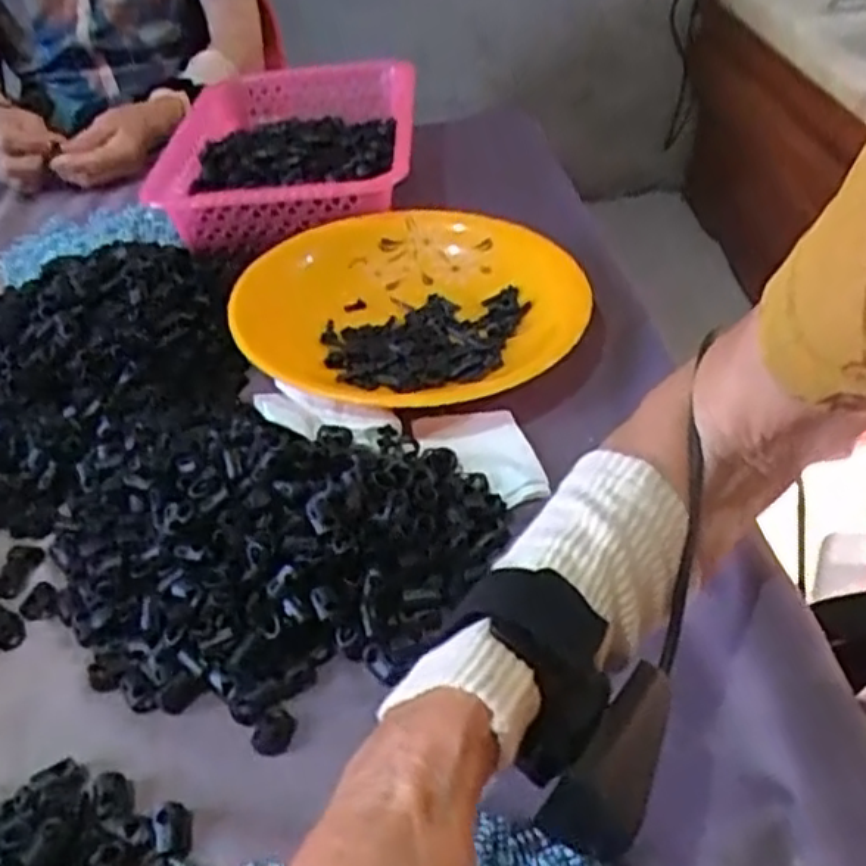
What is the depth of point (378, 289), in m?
0.65
